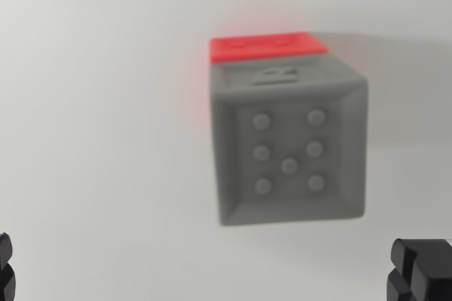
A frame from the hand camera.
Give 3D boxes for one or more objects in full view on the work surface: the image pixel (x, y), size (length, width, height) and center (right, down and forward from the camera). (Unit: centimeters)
1. gray cube block: [289, 133]; [5.6, 5.4, 10.5]; [2.2, -1.7, 22.3] cm

